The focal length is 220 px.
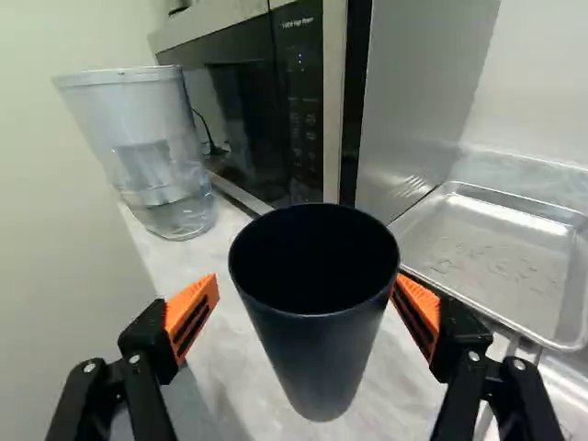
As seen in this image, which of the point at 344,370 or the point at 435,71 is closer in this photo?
the point at 344,370

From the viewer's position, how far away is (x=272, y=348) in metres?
0.110

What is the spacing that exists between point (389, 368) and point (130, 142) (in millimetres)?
419

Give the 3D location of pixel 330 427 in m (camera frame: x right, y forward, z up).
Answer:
(0.023, 0.183, -0.167)

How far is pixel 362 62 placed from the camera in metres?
0.174

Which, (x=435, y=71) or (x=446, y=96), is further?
(x=446, y=96)

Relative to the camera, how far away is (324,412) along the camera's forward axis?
0.167 meters

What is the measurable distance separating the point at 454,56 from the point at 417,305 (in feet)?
1.087

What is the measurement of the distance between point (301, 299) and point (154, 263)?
0.300 meters

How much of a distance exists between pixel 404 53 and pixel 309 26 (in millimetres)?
98

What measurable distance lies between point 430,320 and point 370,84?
19.1 centimetres

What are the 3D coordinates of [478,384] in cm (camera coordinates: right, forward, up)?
(7.5, 9.2, -6.7)

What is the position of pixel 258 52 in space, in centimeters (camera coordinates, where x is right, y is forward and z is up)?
(-4.6, 22.7, 18.5)

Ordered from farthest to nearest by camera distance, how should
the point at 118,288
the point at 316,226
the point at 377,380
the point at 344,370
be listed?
the point at 118,288 > the point at 377,380 > the point at 316,226 > the point at 344,370

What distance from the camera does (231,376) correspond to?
0.724 ft

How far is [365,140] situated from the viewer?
0.717ft

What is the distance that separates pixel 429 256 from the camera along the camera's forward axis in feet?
1.089

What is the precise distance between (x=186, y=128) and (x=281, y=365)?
0.355 meters

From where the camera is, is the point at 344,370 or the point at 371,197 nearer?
the point at 344,370

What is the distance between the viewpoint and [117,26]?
0.463m

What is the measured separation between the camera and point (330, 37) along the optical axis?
16.4cm

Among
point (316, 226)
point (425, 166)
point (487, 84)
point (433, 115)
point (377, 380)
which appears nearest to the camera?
point (316, 226)

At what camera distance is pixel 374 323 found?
0.103 m
